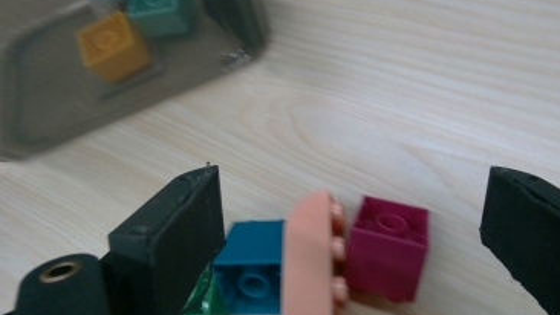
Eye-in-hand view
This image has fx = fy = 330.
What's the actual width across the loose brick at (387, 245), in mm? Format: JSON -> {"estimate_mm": 31}
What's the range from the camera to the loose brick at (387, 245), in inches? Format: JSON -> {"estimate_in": 5.2}
